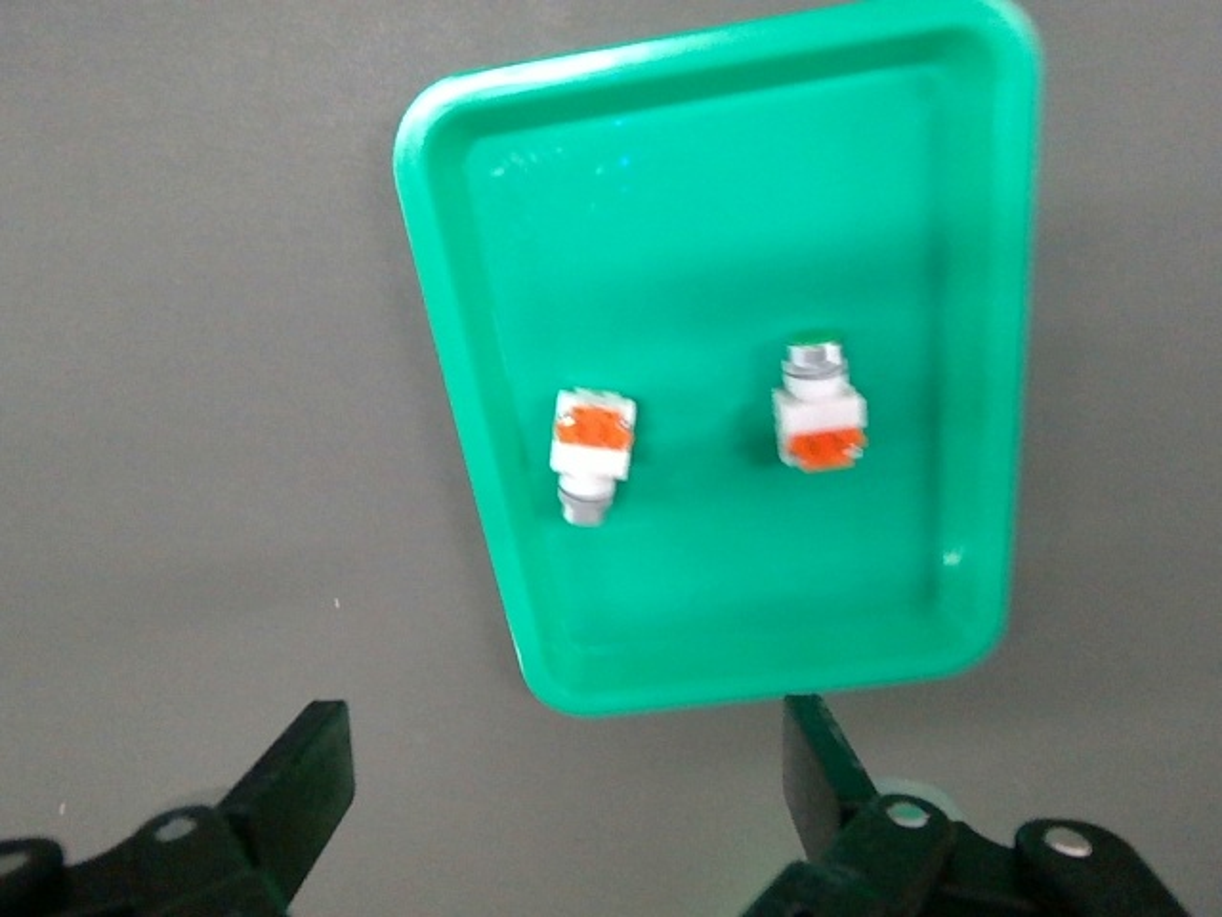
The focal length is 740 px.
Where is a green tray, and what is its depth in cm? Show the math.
Location: (634, 214)
Endpoints: (457, 418), (1024, 317)
Span in the image = sqrt((1024 - 457)**2 + (418 - 317)**2) = 576 px
Actual span ~ 26.3 cm
Distance = focal length * actual span / span in the image = 740 * 26.3 / 576 = 33.8 cm
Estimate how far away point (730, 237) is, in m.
0.344
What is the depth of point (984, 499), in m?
0.366
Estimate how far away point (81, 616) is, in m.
0.440
